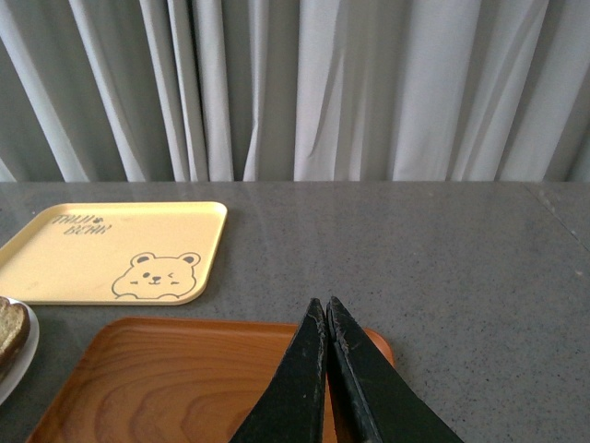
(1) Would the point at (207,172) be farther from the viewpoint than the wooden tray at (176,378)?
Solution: Yes.
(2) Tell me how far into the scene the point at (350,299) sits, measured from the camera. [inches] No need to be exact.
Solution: 17 in.
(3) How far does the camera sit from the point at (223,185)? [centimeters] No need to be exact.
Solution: 68 cm.
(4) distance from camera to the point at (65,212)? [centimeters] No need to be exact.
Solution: 61 cm.
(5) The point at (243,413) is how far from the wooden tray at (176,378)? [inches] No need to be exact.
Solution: 3 in.
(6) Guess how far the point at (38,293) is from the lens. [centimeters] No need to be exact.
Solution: 45 cm.
